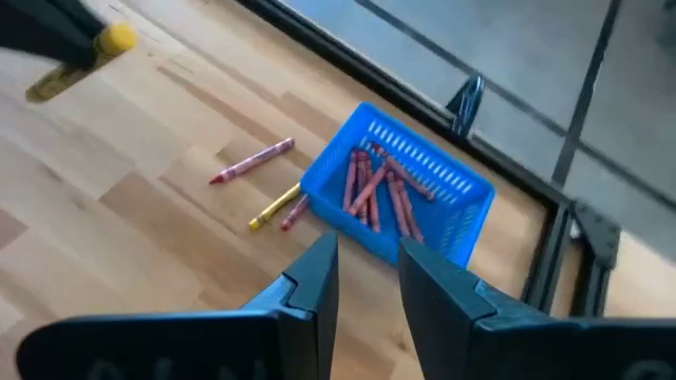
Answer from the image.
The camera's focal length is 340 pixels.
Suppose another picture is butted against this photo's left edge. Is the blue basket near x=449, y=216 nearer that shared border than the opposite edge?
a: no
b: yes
a: no
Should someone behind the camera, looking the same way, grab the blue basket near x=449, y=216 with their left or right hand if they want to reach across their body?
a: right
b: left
b: left
